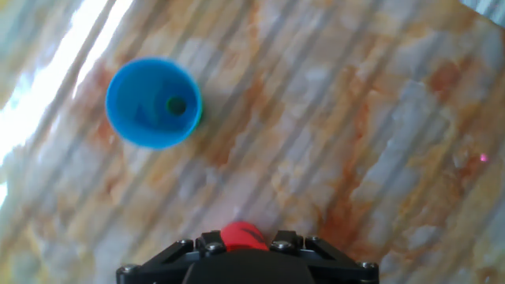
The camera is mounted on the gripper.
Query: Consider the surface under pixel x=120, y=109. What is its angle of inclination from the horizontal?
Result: ~83°
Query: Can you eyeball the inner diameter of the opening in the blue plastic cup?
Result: ~7 cm
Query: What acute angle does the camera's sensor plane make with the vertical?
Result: ~86°
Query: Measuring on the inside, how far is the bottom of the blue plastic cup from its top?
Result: ~9 cm
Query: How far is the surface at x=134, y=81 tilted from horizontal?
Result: ~81°
